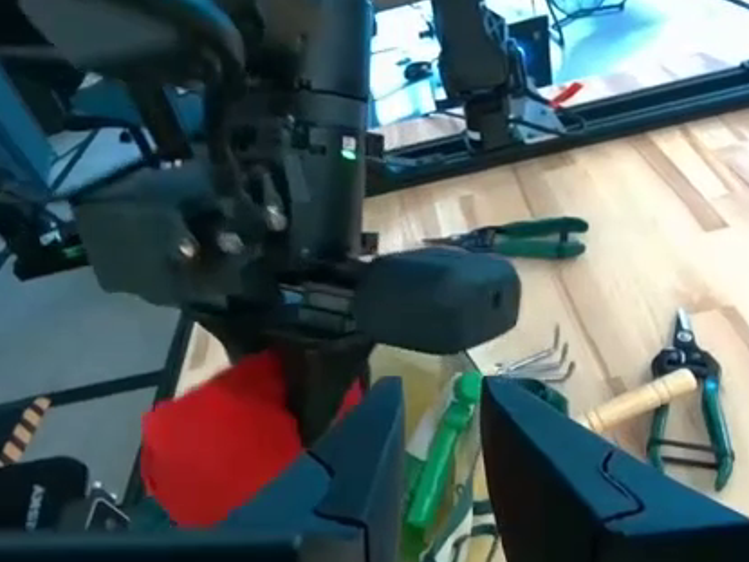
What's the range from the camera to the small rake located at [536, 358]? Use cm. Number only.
48.3
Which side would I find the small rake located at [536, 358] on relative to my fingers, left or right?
right
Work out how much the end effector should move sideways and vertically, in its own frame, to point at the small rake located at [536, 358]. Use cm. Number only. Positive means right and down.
10.3, 15.4
